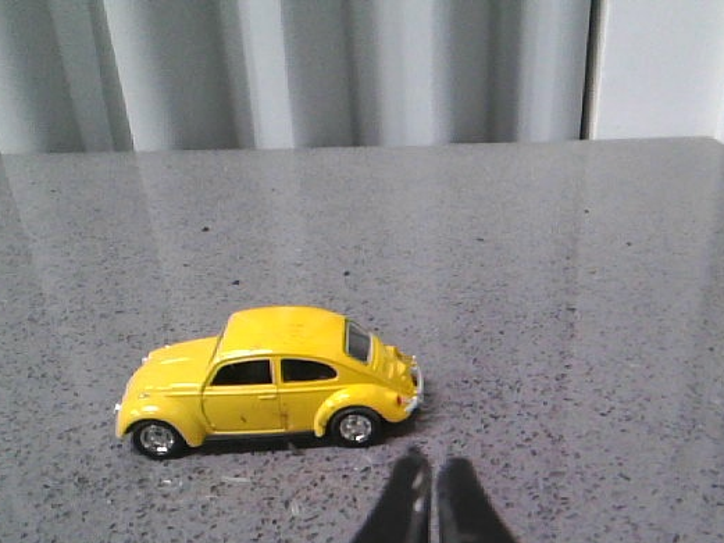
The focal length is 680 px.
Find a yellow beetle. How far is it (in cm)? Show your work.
Position in the image: (291, 368)
Edges: (263, 308), (271, 434)
Span in the image = sqrt((271 - 263)^2 + (434 - 308)^2) = 126 px
Real span: about 4.7 cm
Depth = focal length * real span / span in the image = 680 * 4.7 / 126 = 25.4 cm
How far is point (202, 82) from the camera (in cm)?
62.1
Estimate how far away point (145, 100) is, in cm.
61.7
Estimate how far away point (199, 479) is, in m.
0.23
